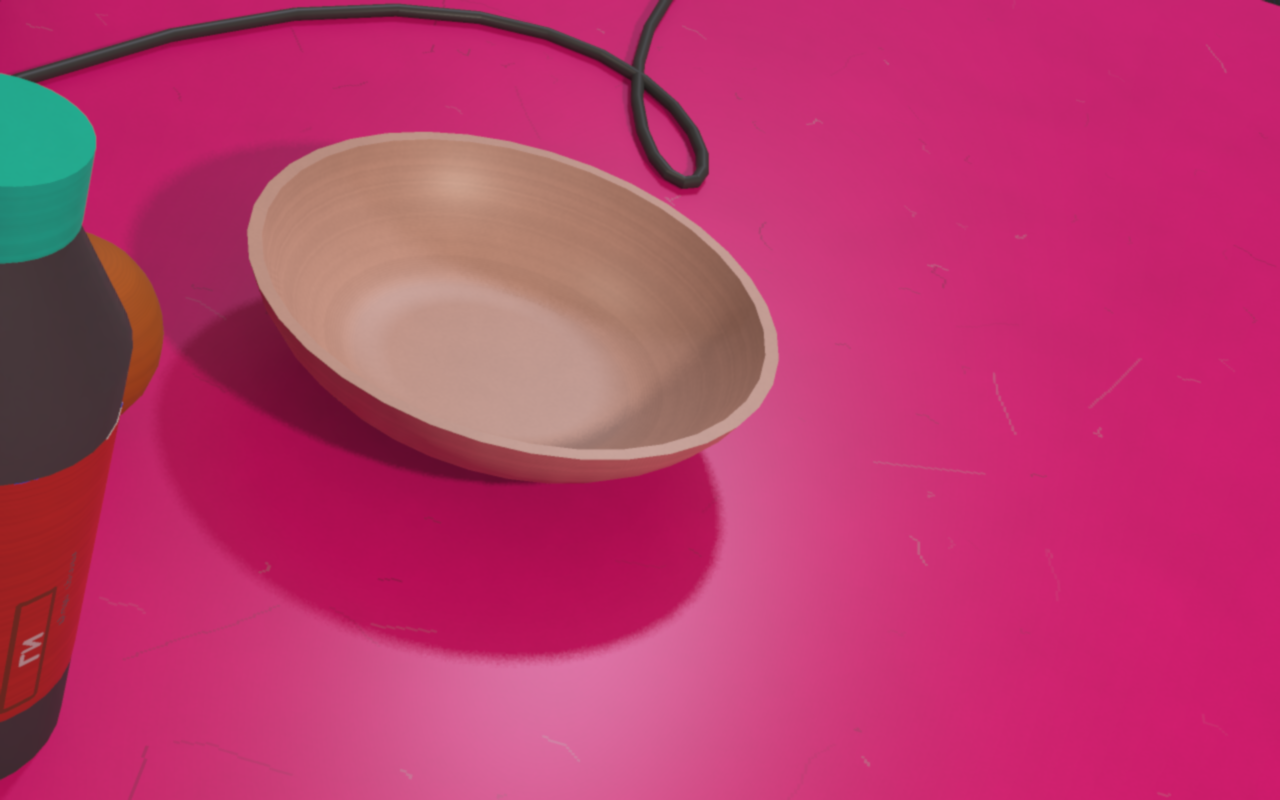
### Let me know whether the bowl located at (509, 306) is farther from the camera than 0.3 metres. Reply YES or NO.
YES

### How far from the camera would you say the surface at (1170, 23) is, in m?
0.781

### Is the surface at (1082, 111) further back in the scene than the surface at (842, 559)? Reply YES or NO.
YES

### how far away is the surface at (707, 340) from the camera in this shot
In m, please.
0.519

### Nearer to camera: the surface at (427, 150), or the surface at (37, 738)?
surface at (37, 738)

